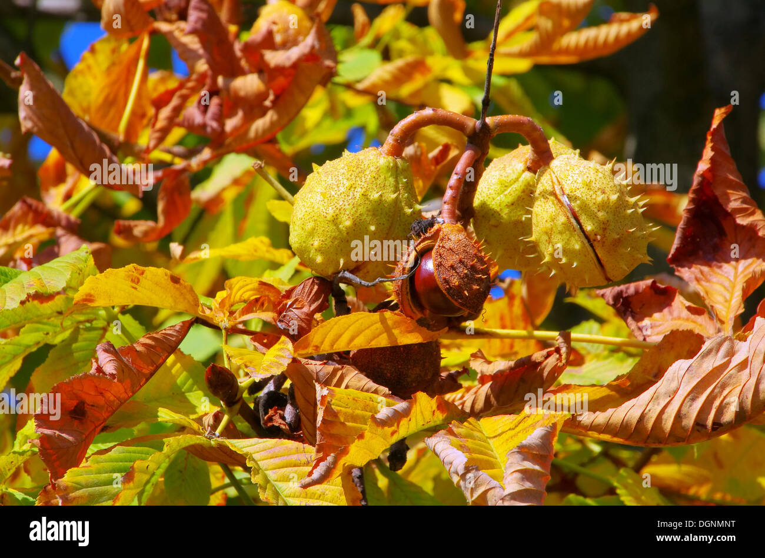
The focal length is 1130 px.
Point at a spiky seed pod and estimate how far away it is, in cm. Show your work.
Position in the image: (355, 215)
Edges: (308, 264), (405, 160)
Apparent size = √((405 - 308)² + (264 - 160)²) = 142 px
Actual size ≈ 5.6 cm
Distance from the camera = focal length × actual size / apparent size = 1130 × 5.6 / 142 = 44.6 cm
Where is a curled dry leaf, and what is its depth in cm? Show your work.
Position in the image: (100, 395)
Edges: (40, 456), (186, 320)
Apparent size = √((186 - 40)² + (456 - 320)²) = 200 px
Actual size ≈ 7.3 cm
Distance from the camera = focal length × actual size / apparent size = 1130 × 7.3 / 200 = 41.2 cm
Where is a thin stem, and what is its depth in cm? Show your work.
Position in the image: (545, 336)
Edges: (448, 331), (655, 344)
Apparent size = √((655 - 448)² + (344 - 331)²) = 207 px
Actual size ≈ 8.6 cm
Distance from the camera = focal length × actual size / apparent size = 1130 × 8.6 / 207 = 46.9 cm
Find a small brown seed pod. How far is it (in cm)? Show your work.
Position in the image: (443, 275)
Edges: (408, 315), (475, 241)
Apparent size = √((475 - 408)² + (315 - 241)²) = 100 px
Actual size ≈ 3.7 cm
Distance from the camera = focal length × actual size / apparent size = 1130 × 3.7 / 100 = 41.8 cm
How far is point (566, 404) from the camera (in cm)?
42.3
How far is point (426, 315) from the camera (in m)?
0.425
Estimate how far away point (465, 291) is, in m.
0.412
